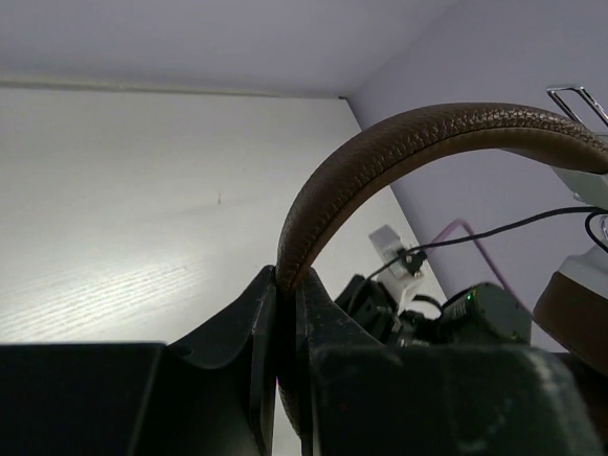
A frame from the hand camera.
How far does the camera sit from pixel [507, 187], in cm?
Answer:
About 78 cm
Is it pixel [7, 437] or pixel [91, 49] that's closer to the camera?
Answer:
Pixel [7, 437]
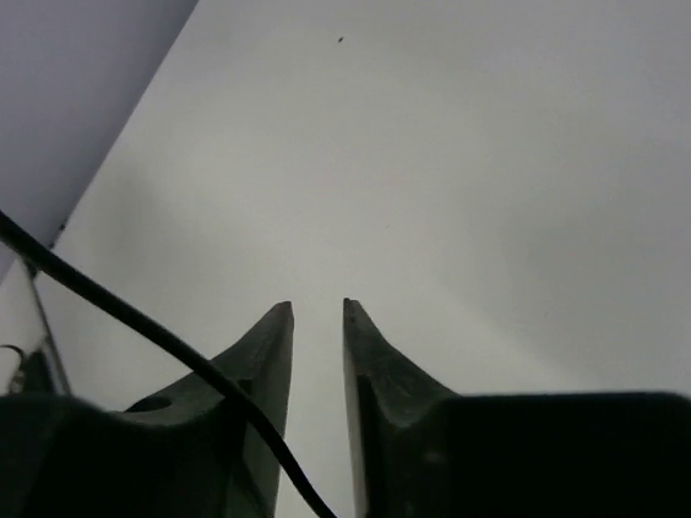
How far does the camera sit from pixel [645, 23], in cm?
Answer:
About 25 cm
Is it pixel [409, 407] or pixel [603, 371] that's closer to the camera?
Answer:
Pixel [409, 407]
